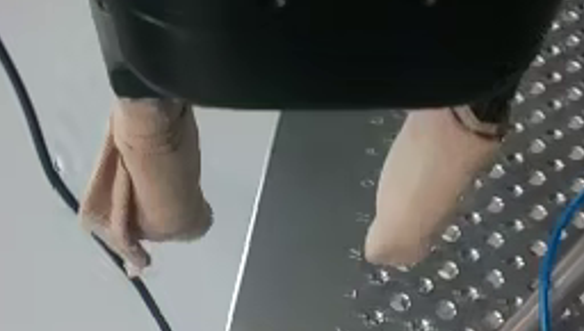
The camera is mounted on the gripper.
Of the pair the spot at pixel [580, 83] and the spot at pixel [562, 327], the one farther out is the spot at pixel [580, 83].
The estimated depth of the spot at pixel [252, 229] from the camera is 33.1 centimetres.
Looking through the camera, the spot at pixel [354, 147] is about 36.0 centimetres away.
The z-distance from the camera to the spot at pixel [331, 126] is 36.6 centimetres.
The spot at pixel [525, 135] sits 36.9 centimetres from the camera.
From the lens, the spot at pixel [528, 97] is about 38.4 centimetres away.
